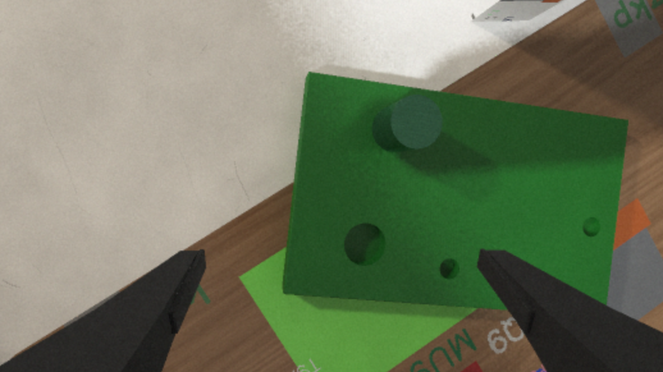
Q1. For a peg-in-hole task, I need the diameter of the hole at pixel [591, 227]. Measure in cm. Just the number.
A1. 1.1

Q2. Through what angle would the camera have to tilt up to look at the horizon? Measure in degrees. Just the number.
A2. 79

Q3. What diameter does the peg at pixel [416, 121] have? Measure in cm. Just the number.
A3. 2.4

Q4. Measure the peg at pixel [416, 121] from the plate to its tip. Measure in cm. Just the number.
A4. 2.8

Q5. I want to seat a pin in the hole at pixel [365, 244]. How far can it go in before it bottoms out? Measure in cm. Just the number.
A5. 0.9

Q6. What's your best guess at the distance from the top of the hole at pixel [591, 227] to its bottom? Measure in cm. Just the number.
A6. 0.4

